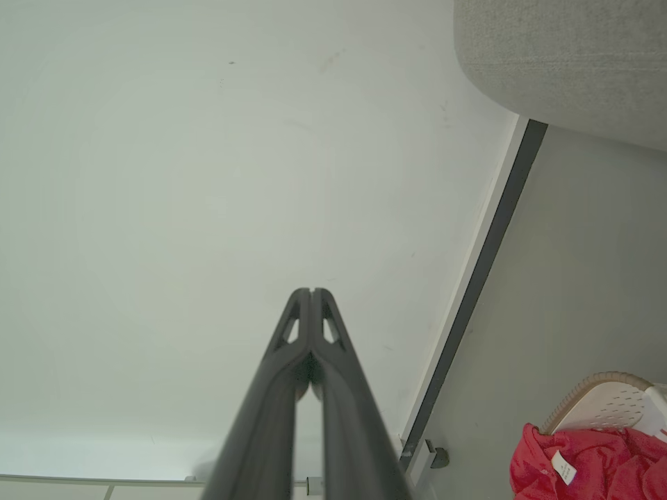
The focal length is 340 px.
In the comparison between the spot at column 200, row 253 and the spot at column 236, row 27, the closer to the camera is the spot at column 236, row 27.
In this image, the depth of the spot at column 379, row 200 is roughly 71cm.
distance from the spot at column 379, row 382 to the spot at column 379, row 200 is roughly 54cm
Measured from the camera, the farther of the spot at column 515, row 252 and the spot at column 379, row 382 is the spot at column 379, row 382.
The straight-line distance between the spot at column 236, row 27 and the spot at column 389, row 163 is 34cm.
The depth of the spot at column 389, row 163 is 68cm.
The camera is separated from the spot at column 233, row 281 by 75cm.
